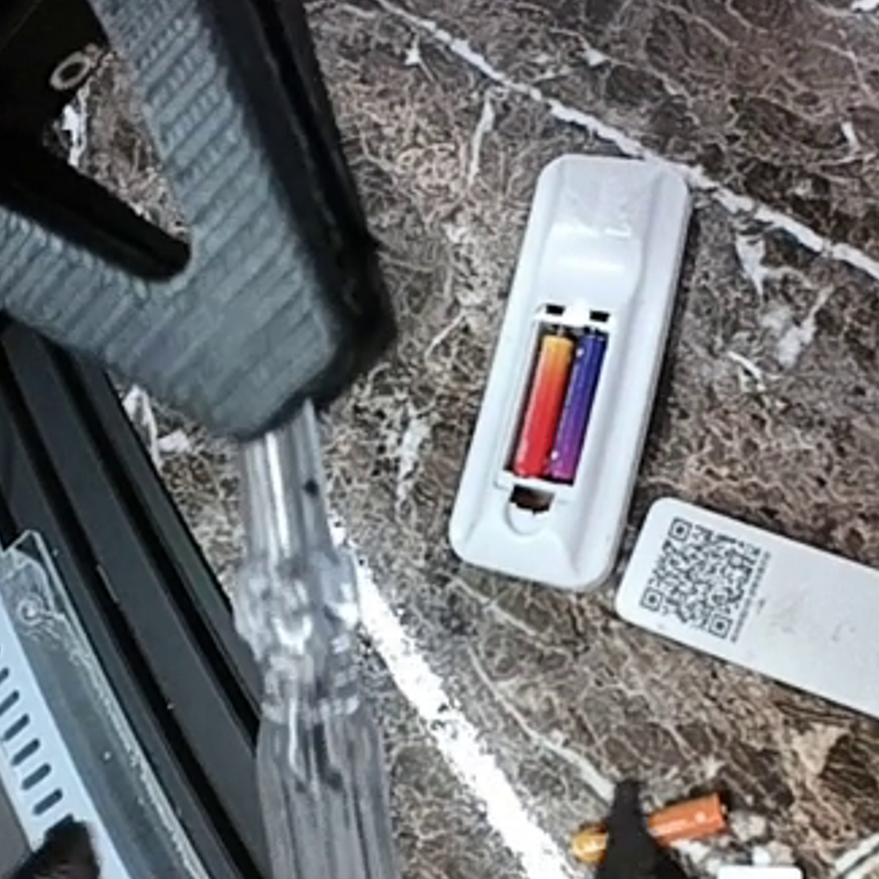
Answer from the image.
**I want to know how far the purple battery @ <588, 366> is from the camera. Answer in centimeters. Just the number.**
25.8

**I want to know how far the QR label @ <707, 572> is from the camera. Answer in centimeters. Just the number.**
22.6

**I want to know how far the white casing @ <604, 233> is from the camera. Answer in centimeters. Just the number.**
26.5

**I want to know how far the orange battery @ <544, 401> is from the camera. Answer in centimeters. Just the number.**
26.2

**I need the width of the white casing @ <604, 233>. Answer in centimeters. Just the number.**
4.9

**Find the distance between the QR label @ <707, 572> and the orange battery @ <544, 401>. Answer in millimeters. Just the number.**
68

